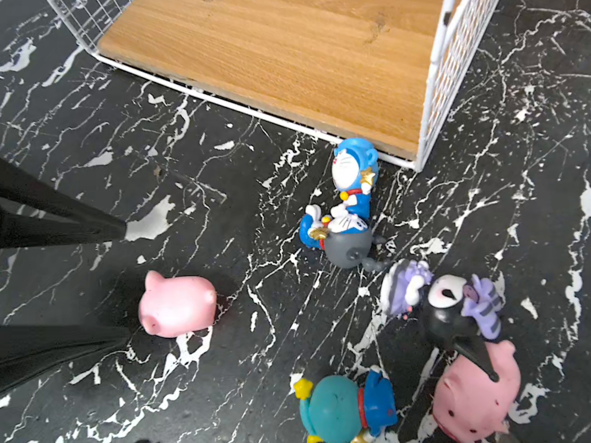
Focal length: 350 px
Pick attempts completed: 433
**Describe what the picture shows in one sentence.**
Black gripper fingers reach over a black marble-patterned surface with white veins, where small toy figures including pink pigs and blue-and-white characters lie near a white wire basket with a wooden base.

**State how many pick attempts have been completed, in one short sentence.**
433 pick attempts have been completed.

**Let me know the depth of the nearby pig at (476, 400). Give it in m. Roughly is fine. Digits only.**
0.14

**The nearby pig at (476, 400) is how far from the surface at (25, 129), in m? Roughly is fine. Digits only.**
0.38

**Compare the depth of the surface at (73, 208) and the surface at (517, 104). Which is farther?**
surface at (517, 104)

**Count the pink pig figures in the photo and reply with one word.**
Two

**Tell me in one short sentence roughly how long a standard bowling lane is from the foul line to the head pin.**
A standard bowling lane is about 60 feet (18.3 metres) from the foul line to the head pin.

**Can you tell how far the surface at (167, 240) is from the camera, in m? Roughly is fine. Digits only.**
0.25

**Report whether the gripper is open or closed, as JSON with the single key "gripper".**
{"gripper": "open"}

